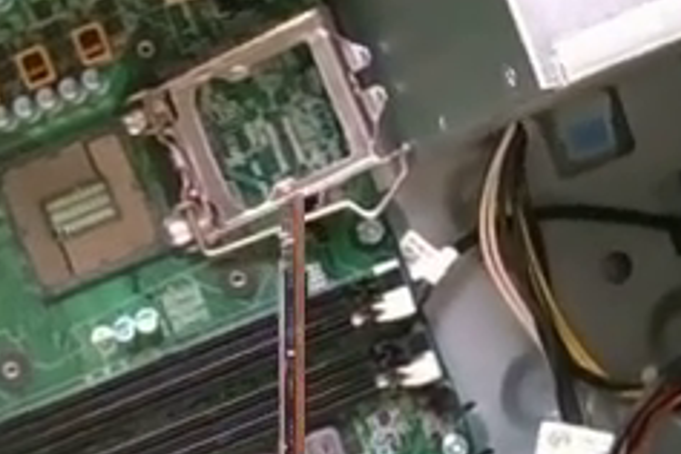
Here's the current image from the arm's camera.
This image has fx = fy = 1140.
For a grab at the centre of this view, which way should the robot correct to get the square processor socket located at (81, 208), left or right?
=> left
Assuming x increases rightward, does the square processor socket have a larger x-coordinate than the image's centre pixel?
=> no
